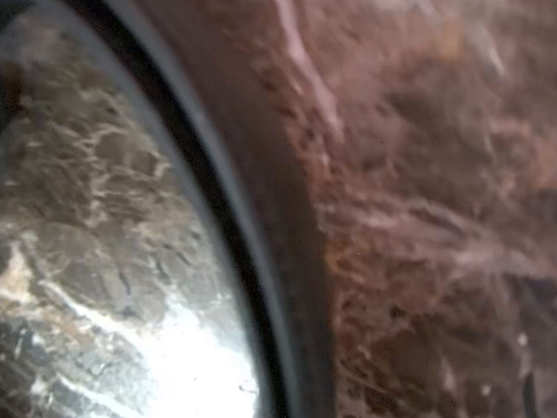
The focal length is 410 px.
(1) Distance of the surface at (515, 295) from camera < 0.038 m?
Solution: no
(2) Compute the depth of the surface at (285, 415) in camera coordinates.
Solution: I'd say 6.8 cm.
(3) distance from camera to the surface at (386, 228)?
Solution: Roughly 8.6 cm from the viewpoint.
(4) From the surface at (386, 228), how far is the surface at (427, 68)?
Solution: About 3.1 cm.
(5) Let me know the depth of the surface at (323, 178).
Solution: The surface at (323, 178) sits about 8.8 cm away.
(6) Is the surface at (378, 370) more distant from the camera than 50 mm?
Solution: yes
